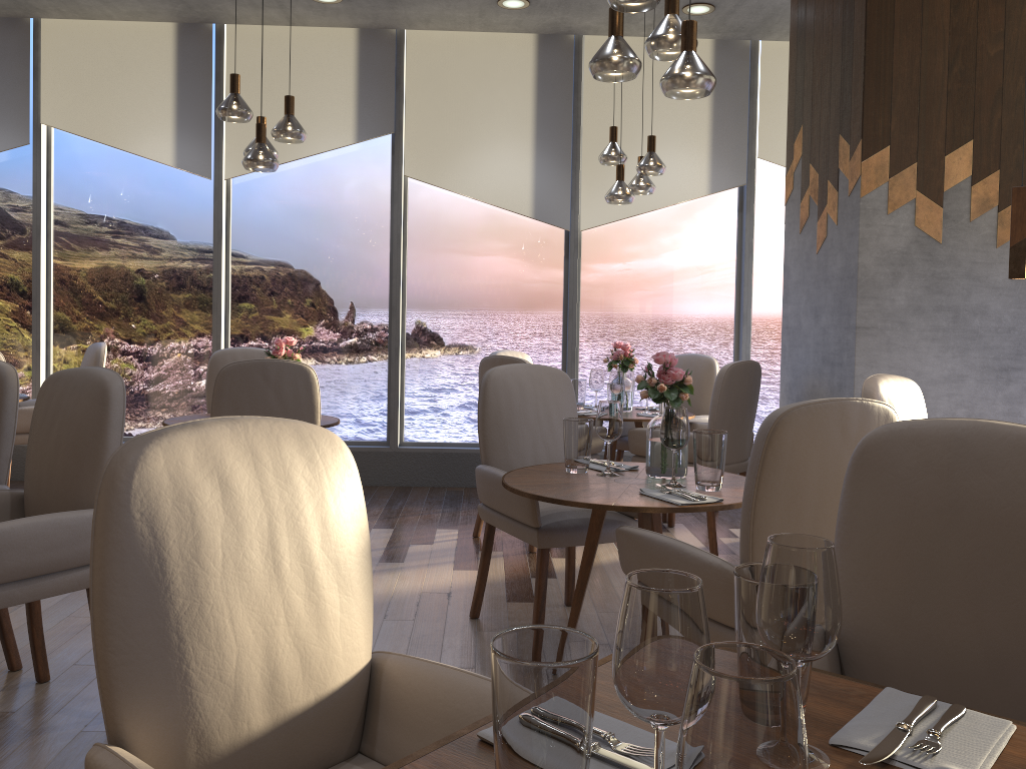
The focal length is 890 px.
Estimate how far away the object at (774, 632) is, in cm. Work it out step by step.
Edges: (803, 568), (803, 705)
True size ≈ 17.0 cm
Size in pixels = 705 - 568 = 137 px
Depth = focal length * true size / size in pixels = 890 * 17.0 / 137 = 110.4 cm
